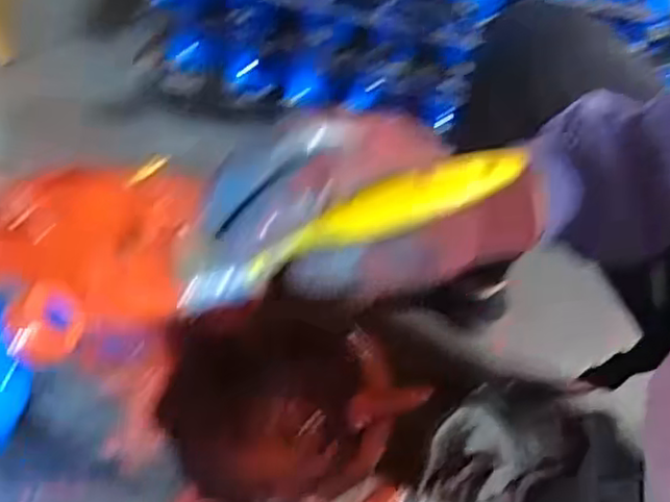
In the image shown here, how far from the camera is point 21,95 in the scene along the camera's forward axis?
108.5cm

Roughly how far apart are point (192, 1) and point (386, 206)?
666 mm

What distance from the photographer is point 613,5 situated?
2.213 ft

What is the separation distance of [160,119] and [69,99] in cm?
13.4

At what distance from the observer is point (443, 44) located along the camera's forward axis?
0.811 meters

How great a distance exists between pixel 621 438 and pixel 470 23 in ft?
1.594

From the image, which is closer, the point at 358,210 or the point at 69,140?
the point at 358,210

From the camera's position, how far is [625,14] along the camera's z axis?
67.3 centimetres

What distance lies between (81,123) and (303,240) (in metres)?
0.946

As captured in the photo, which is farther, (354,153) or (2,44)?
(2,44)

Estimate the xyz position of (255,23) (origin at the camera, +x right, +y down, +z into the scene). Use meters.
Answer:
(-0.096, -0.278, 0.888)

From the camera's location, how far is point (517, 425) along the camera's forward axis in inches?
31.18

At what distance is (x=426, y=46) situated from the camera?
2.717 feet

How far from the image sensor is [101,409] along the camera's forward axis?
1.003 ft

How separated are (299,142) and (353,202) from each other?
0.033m

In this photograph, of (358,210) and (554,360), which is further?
(554,360)

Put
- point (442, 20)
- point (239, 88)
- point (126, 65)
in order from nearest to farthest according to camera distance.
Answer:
point (442, 20) → point (239, 88) → point (126, 65)

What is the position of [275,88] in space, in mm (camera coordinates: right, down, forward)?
(-80, -222, 986)

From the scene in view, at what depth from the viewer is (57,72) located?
1.082 meters

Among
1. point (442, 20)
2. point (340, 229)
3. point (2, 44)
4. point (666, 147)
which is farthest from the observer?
point (2, 44)

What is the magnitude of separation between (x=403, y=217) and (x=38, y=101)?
96.0cm

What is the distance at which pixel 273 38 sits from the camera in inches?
35.86

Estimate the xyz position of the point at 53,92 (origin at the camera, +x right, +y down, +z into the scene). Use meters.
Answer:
(-0.415, -0.235, 1.092)
